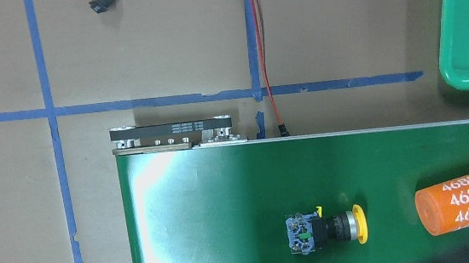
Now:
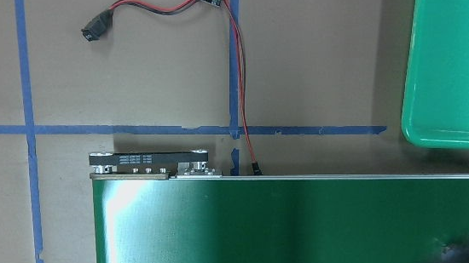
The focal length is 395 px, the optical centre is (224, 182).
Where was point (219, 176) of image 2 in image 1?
[244, 141]
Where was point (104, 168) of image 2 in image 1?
[126, 142]
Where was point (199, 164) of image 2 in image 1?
[223, 130]
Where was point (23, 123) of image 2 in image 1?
[43, 107]
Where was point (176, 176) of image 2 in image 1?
[199, 145]
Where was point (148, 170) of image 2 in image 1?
[171, 141]
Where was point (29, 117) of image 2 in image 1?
[48, 100]
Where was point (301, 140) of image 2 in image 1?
[329, 95]
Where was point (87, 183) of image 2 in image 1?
[112, 161]
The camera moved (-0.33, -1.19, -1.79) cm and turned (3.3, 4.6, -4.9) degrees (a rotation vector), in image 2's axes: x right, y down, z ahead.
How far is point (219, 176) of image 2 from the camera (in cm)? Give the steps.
Same point in image 1: (244, 141)
Lens distortion: small
Without the rotation = (244, 141) rotated by (-3.3, -4.6, 4.9) degrees = (215, 164)
Disparity in y = 164 − 176 = -12 px
Pixels from centre = 164 − 182 = -18 px
Depth = (focal length × move down − pixels from centre × move ahead) / disparity = (395 × (-1.19) − (-18) × (-1.79)) / (-12) = (-470.05 − 32.22) / (-12) = -502.27 / (-12) = 41.9 cm
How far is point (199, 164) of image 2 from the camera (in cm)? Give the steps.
Same point in image 1: (223, 130)
Lens distortion: small
Without the rotation = (223, 130) rotated by (-3.3, -4.6, 4.9) degrees = (195, 152)
Disparity in y = 152 − 164 = -12 px
Pixels from centre = 152 − 182 = -30 px
Depth = (focal length × move down − pixels from centre × move ahead) / disparity = (395 × (-1.19) − (-30) × (-1.79)) / (-12) = (-470.05 − 53.7) / (-12) = -523.75 / (-12) = 43.6 cm
